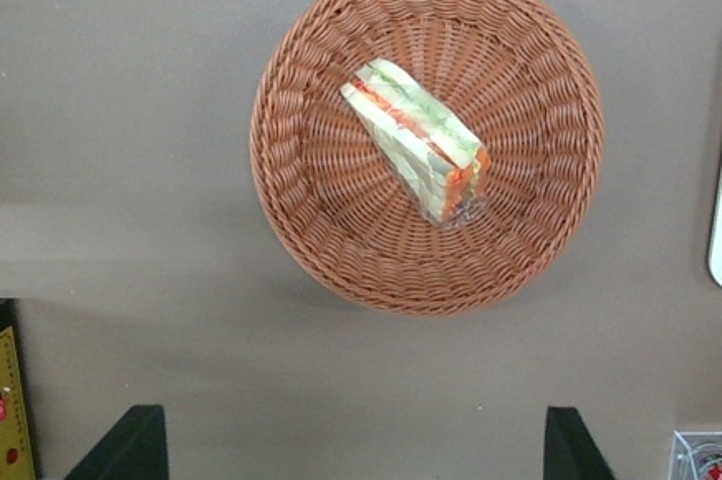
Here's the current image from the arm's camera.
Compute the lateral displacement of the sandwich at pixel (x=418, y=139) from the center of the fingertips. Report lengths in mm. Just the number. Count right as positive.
+21
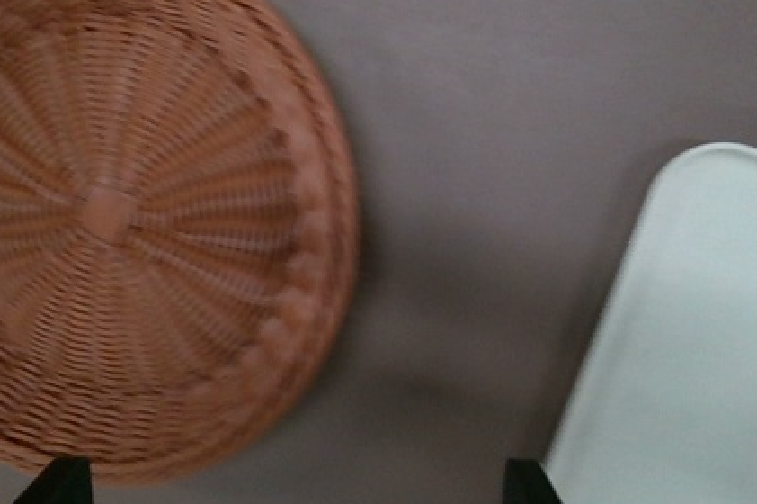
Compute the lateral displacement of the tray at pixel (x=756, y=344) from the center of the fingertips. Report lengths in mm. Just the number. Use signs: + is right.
+222
